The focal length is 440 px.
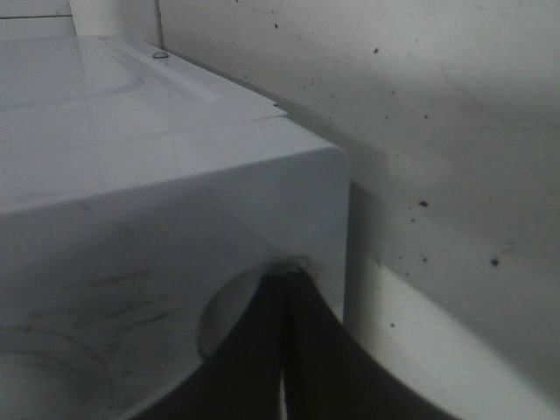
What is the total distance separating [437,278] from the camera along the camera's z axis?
0.124 m

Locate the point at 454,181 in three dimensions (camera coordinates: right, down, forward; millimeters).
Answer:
(44, -3, 111)

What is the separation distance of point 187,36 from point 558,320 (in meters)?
0.251

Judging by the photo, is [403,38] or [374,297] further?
[374,297]

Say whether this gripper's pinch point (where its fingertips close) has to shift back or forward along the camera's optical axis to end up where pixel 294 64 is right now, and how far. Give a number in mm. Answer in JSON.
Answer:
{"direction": "forward", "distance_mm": 49}

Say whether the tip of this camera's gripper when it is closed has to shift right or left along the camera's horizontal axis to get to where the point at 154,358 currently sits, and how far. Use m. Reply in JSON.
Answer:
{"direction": "left", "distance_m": 0.030}

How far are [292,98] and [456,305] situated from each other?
9.9 centimetres

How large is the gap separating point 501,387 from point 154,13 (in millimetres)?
318

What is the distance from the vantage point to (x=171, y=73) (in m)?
0.204

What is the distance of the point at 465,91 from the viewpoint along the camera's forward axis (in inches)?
4.05

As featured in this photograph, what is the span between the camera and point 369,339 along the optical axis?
162 millimetres

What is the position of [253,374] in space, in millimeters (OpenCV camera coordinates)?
(-4, 29, 71)

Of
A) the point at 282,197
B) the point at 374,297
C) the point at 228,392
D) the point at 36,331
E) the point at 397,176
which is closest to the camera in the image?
the point at 228,392

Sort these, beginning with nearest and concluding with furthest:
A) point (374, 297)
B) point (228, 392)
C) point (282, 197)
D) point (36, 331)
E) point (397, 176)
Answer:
point (228, 392) → point (36, 331) → point (282, 197) → point (397, 176) → point (374, 297)

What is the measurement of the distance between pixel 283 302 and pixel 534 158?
0.201 feet

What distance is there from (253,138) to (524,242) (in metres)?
0.069

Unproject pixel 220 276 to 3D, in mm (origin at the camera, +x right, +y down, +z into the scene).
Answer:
(-14, 20, 107)

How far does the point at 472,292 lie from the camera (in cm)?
11.4

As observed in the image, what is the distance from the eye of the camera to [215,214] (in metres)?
0.100

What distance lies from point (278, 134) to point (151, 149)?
1.34 inches

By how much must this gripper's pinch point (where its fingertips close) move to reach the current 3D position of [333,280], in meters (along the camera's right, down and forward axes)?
(0.015, -0.006, 0.007)

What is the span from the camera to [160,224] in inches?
3.72

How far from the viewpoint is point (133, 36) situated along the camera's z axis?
39.5 centimetres

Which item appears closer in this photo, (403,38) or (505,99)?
(505,99)

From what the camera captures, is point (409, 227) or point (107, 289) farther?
point (409, 227)

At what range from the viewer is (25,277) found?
0.084 meters

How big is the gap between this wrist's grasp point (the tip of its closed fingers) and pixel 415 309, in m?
0.044
